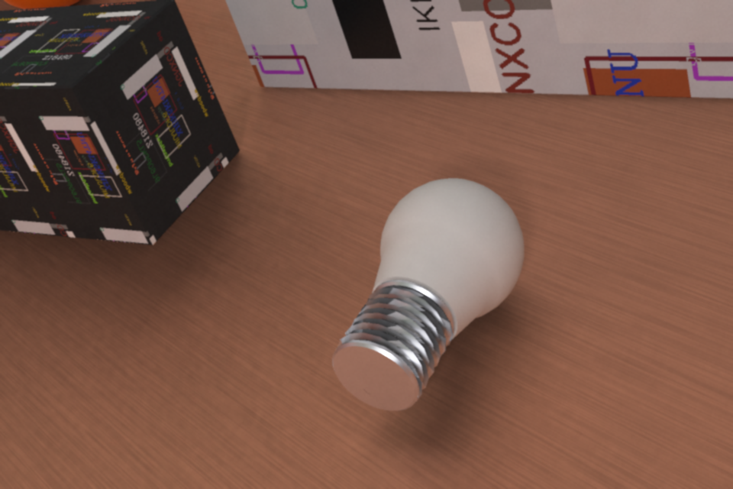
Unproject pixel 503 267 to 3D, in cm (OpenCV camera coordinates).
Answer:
(3.8, 0.6, 30.4)

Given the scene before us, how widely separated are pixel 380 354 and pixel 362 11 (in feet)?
0.654

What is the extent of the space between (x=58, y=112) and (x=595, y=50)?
7.58 inches

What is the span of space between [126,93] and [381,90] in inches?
4.45

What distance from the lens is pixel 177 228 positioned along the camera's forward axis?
0.419 m

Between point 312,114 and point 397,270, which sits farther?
point 312,114

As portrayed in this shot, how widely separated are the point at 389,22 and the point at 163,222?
118mm

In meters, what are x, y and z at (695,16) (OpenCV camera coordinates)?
(0.109, -0.076, 0.363)

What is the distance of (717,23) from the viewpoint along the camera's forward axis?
360mm

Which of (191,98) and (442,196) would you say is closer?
(442,196)

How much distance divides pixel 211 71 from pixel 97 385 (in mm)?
216

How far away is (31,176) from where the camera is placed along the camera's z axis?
42.2cm

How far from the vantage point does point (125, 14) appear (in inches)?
16.34

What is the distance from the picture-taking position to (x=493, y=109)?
1.375 feet

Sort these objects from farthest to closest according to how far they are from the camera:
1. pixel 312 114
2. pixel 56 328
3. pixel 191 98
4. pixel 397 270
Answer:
pixel 312 114
pixel 191 98
pixel 56 328
pixel 397 270

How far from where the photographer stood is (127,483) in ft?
1.029

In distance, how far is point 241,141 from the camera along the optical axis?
460 mm

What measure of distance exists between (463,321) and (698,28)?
14.2 cm

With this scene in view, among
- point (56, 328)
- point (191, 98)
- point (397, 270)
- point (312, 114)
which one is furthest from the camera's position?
point (312, 114)

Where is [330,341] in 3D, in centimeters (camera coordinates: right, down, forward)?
(-1.1, 3.0, 33.7)

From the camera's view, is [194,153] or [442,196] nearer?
[442,196]

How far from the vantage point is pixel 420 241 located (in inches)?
11.83

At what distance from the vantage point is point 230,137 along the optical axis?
1.468 feet
